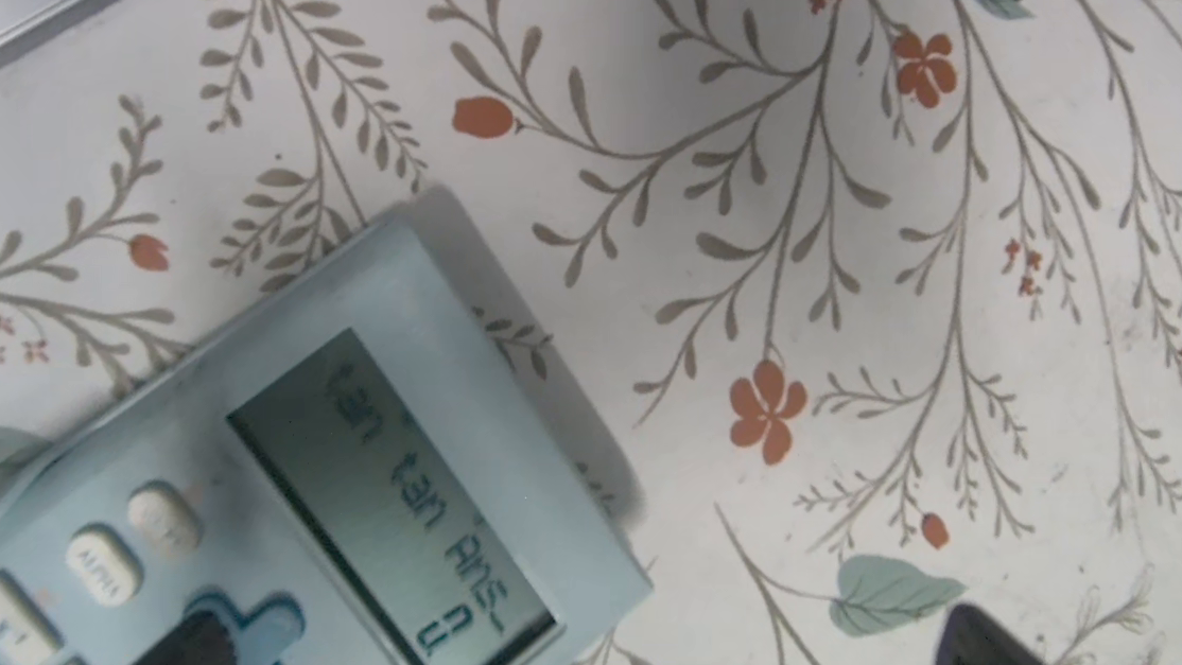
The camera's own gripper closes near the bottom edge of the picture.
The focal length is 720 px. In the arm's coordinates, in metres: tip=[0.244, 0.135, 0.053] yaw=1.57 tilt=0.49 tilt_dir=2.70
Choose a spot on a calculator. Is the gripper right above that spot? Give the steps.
Calculator: pixel (339, 486)
Spot straight below the gripper: (532, 553)
Gap right in the image ≈ -0.031 m
Gap up in the image ≈ 0.014 m
Image right, in the arm's axes = (cos(yaw), sin(yaw)) = (cos(1.57), sin(1.57)) = (0.001, 1.000)
Image up, in the arm's axes = (-sin(yaw), cos(yaw)) = (-1.000, 0.001)
Move = gap right · image right + gap up · image up = -0.031 · (0.001, 1.000) + 0.014 · (-1.000, 0.001) = (-0.014, -0.031) m
New position = tip + move = (0.244, 0.135) + (-0.014, -0.031) = (0.230, 0.104) m
Length of the move = √((-0.014)² + (-0.031)²) = 0.034 m
Lined up (within 0.02 m)? 0.034 ≥ 0.02, so no
